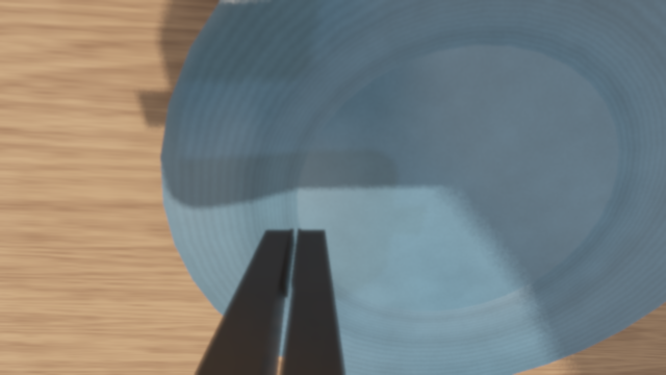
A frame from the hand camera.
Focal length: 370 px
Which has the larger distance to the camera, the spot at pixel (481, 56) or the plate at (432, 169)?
The plate at (432, 169).
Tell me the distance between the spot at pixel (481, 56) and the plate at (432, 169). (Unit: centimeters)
4 cm.
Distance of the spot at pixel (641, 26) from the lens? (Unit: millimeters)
104 mm.
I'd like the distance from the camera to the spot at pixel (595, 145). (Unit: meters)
0.13 m.
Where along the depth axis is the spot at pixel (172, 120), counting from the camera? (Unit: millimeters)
111 mm.
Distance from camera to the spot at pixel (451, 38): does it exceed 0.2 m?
No.
